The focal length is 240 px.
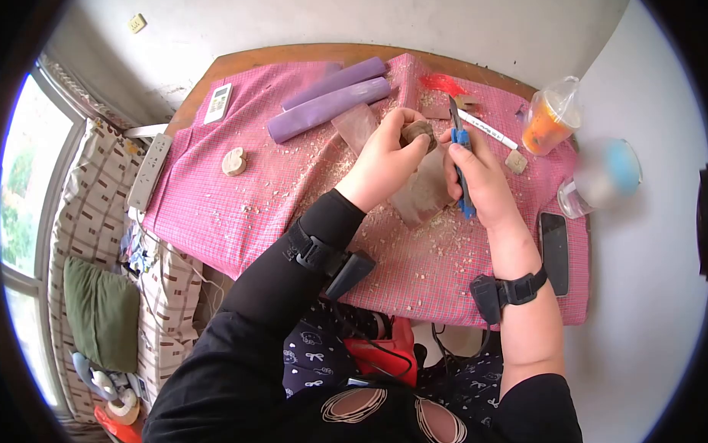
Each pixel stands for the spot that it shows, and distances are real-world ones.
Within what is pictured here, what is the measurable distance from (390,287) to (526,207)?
275 mm

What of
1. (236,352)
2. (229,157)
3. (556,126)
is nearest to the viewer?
(236,352)

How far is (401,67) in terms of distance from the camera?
0.399m

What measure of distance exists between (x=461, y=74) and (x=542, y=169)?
0.290m

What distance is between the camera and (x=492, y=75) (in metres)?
0.443

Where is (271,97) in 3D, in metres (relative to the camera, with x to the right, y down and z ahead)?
(-0.177, -0.266, 0.431)

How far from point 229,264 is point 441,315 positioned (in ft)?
1.122

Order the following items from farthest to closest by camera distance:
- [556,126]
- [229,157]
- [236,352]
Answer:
[229,157] → [556,126] → [236,352]

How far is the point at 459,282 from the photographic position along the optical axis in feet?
1.017

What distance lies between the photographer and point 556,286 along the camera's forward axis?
280 mm

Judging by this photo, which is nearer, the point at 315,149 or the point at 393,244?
the point at 393,244

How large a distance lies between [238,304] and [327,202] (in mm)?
171

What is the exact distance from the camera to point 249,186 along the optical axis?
1.245ft

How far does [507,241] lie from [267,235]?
0.333m

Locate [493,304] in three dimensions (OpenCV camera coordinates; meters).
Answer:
(0.184, 0.111, 0.257)

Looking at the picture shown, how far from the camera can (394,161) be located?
0.814 feet

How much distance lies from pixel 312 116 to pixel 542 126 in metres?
0.417

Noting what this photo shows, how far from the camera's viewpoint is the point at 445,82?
0.424m

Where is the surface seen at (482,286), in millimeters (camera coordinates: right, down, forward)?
(163, 82, 258)

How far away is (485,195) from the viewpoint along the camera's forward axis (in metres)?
0.231

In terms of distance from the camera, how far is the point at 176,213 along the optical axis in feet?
1.250

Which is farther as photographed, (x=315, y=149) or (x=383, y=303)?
(x=315, y=149)

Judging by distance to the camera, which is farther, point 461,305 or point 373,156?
point 461,305
